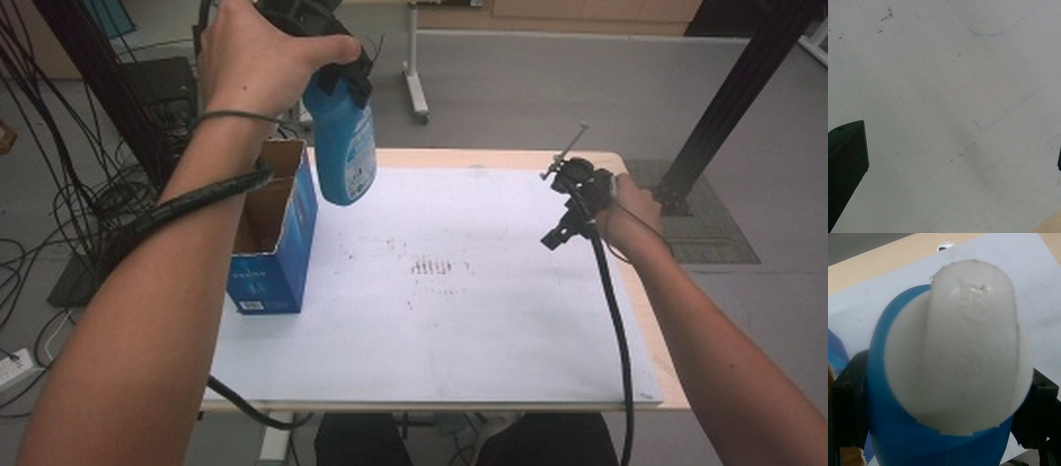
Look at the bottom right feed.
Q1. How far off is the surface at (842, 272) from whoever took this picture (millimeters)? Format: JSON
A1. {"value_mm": 510}

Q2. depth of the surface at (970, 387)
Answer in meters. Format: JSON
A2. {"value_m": 0.060}

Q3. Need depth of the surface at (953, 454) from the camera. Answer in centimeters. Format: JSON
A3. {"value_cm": 7.2}

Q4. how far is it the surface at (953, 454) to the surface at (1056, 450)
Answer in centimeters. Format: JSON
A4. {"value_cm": 3.3}

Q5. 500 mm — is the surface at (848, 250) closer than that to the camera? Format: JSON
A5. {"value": false}

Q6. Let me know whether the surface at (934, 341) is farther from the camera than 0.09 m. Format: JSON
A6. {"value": false}

